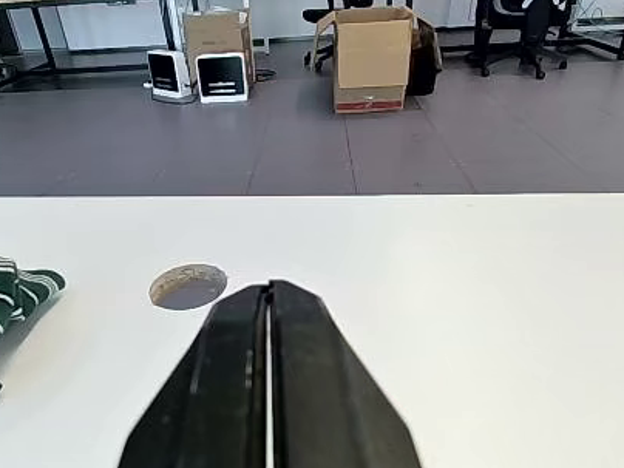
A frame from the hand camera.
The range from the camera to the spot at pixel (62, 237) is 42 centimetres.
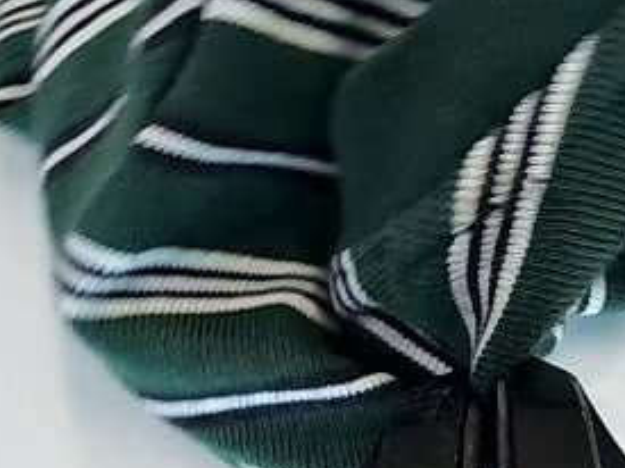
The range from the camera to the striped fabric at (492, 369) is 8 centimetres.
